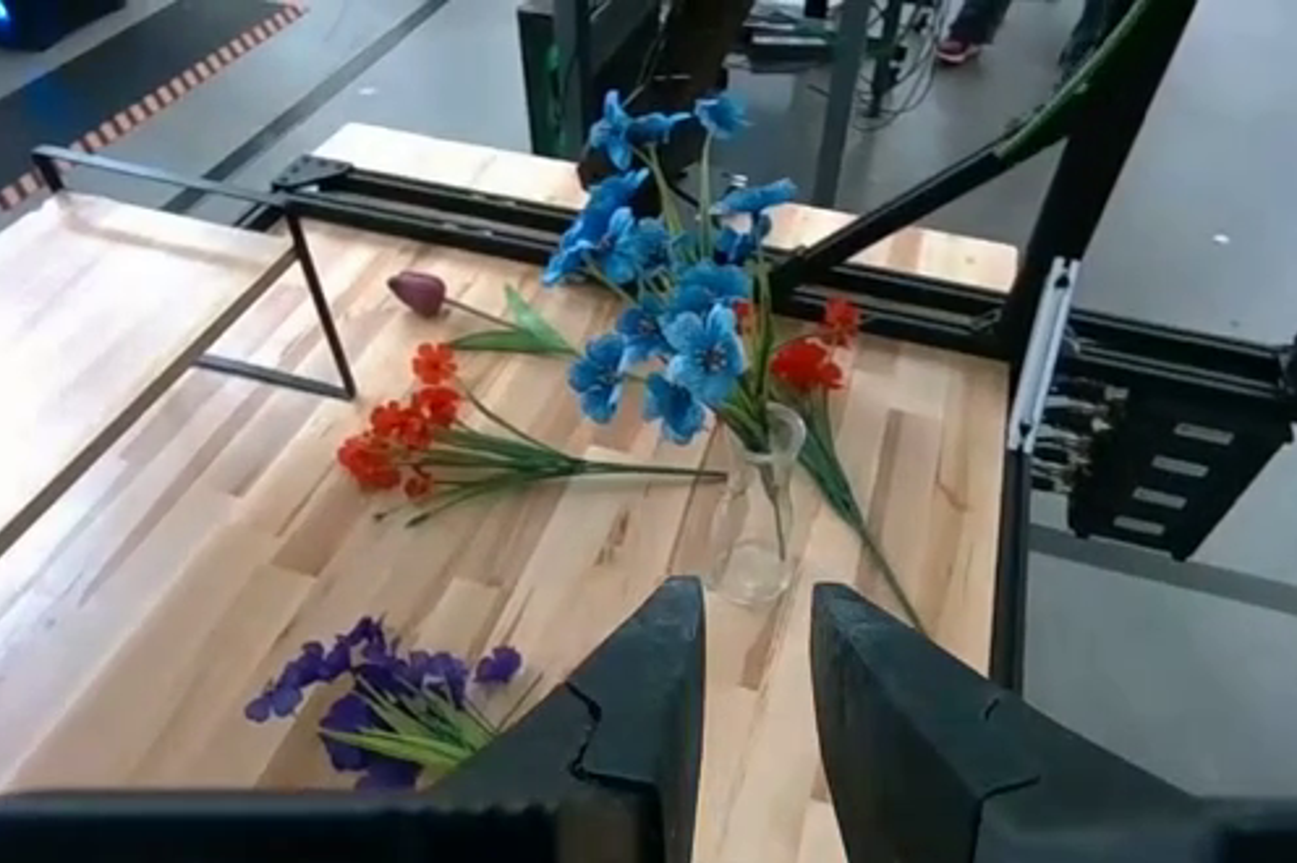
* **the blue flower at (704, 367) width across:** 2.8 cm.
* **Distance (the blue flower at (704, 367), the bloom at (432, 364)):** 42.9 cm.
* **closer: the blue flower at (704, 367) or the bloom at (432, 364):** The blue flower.
